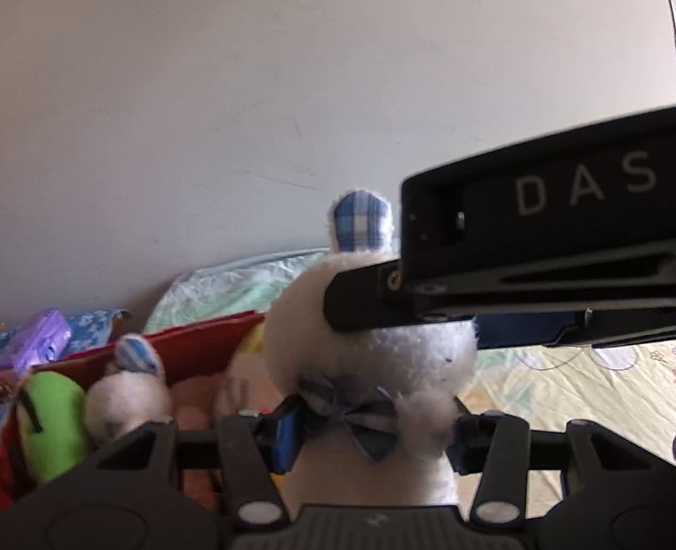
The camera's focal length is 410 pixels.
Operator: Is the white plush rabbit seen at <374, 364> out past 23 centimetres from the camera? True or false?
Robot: False
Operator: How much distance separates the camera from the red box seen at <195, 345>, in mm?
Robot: 325 millimetres
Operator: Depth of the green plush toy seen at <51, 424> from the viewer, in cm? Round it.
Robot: 23 centimetres
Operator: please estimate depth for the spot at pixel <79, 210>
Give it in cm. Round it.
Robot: 66 centimetres
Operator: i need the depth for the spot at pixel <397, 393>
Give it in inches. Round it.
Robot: 5 inches
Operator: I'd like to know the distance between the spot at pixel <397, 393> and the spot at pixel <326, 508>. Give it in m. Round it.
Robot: 0.07 metres
